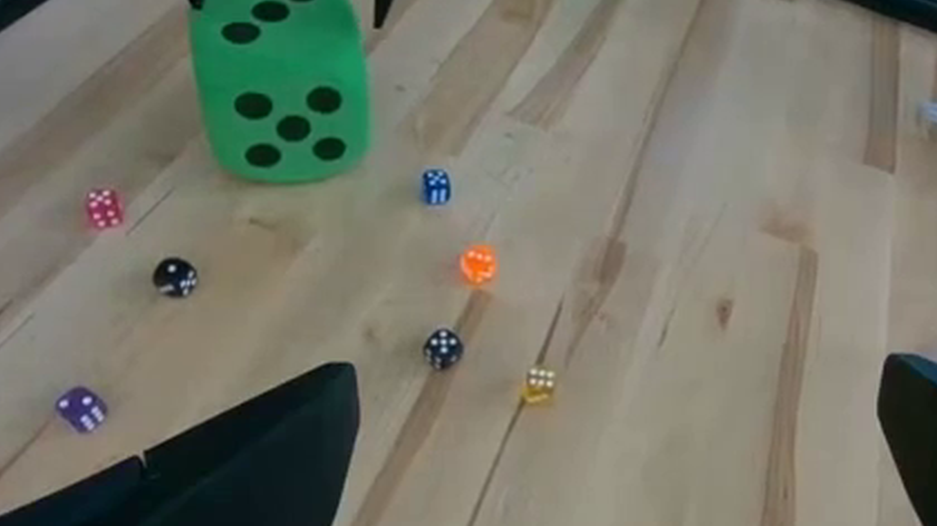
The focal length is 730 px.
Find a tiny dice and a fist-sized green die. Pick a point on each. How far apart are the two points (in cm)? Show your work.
Tiny dice: at (103, 201), depth ≈ 34.7 cm
Fist-sized green die: at (275, 39), depth ≈ 33.9 cm
Gap in the image plane ≈ 11.5 cm
Depth gap = 34.7 - 33.9 = 0.8 cm
Total distance = √(gap in the image plane² + depth gap²) = √(11.5² + 0.8²) = 11.5 cm
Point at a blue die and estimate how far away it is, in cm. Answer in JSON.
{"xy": [433, 179], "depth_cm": 39.4}
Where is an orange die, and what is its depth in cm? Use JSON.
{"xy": [478, 259], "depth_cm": 36.9}
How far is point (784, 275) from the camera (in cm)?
41.8
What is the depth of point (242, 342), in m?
0.33
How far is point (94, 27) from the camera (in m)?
0.43
